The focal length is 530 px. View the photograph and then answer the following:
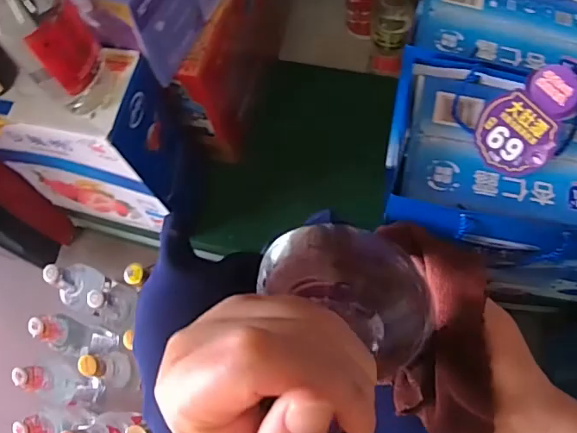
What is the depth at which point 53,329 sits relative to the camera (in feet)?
2.364

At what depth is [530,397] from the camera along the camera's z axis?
29.3 centimetres

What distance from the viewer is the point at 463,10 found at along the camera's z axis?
518mm

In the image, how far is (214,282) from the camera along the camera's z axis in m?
0.496

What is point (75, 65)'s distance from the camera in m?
0.442

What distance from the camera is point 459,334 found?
30.5 centimetres
